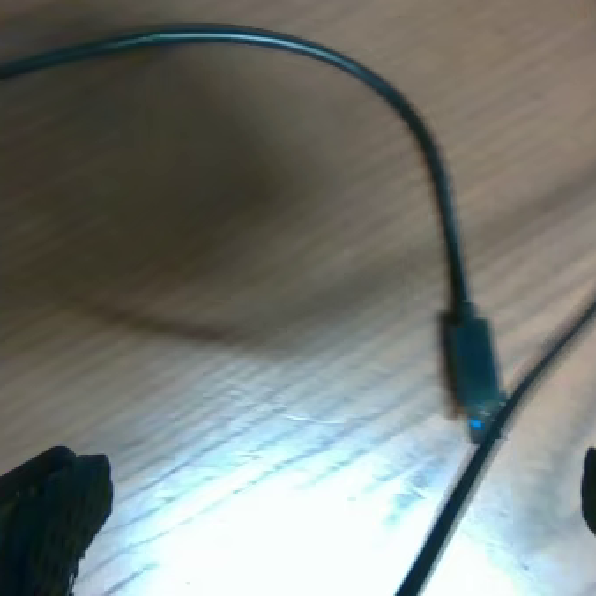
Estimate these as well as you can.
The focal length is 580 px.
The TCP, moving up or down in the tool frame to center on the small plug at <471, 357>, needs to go 4 cm down.
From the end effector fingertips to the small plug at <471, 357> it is 11 cm.
